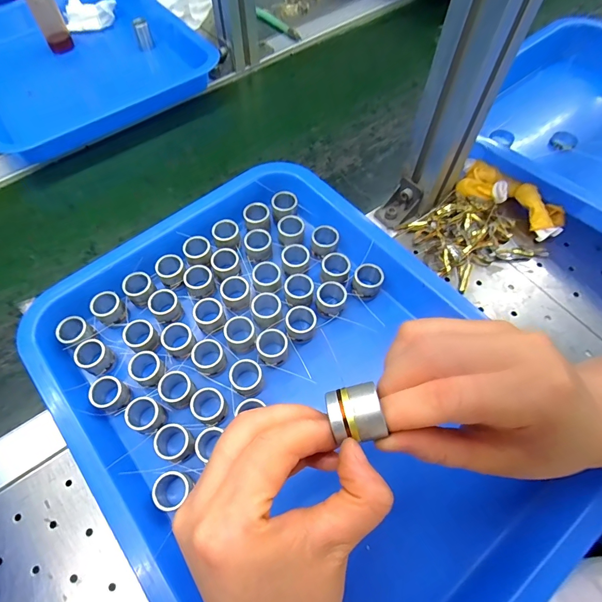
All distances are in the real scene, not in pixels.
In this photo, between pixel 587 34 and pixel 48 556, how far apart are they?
31.21 inches

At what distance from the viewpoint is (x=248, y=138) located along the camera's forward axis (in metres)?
0.464

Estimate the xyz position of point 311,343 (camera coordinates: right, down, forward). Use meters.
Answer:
(0.008, 0.037, 0.300)

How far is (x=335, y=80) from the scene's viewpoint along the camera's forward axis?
546mm

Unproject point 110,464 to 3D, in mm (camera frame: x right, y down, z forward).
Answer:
(-132, 113, 227)

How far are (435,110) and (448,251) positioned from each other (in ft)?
0.375

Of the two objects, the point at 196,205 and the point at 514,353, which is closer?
the point at 514,353

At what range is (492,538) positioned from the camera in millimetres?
237

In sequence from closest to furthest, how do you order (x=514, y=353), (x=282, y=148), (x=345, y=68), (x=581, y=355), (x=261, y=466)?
(x=261, y=466) < (x=514, y=353) < (x=581, y=355) < (x=282, y=148) < (x=345, y=68)

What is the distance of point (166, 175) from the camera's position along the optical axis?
42.6 cm

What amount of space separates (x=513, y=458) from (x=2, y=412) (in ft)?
1.207

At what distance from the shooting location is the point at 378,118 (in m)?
0.484

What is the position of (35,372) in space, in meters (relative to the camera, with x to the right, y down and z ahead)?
(-0.201, 0.055, 0.252)

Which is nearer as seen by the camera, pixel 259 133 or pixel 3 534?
pixel 3 534

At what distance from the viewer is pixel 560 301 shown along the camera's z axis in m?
0.343

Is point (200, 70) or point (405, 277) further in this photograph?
point (200, 70)

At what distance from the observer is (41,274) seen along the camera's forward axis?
349 mm

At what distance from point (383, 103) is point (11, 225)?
0.469 meters

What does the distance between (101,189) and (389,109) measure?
1.208ft

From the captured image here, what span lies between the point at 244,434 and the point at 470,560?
203 mm

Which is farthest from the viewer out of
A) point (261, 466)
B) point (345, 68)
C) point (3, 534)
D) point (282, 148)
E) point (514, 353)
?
point (345, 68)

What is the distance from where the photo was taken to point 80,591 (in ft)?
0.689

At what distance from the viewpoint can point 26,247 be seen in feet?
1.200
